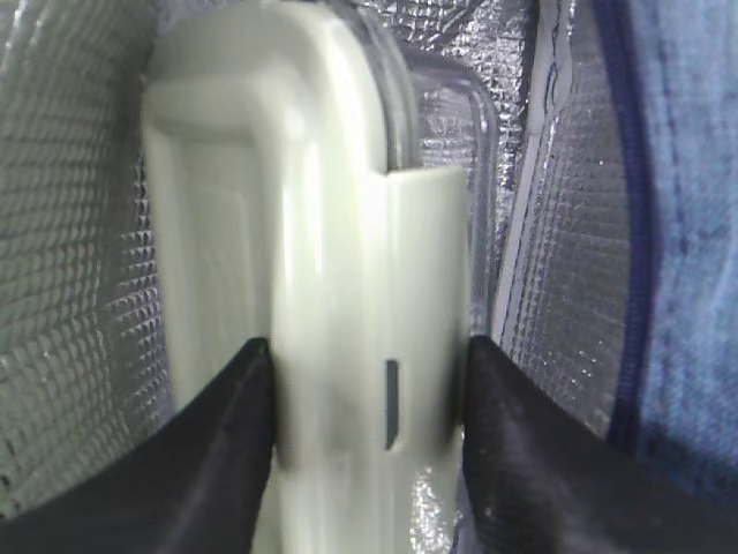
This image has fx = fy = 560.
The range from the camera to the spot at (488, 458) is 9 centimeters.
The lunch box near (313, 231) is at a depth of 9 centimeters.
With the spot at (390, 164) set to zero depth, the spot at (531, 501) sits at -2 centimeters.
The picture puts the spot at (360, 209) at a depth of 9 centimeters.
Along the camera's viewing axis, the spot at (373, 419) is 10 centimeters out.
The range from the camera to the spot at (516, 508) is 8 centimeters.
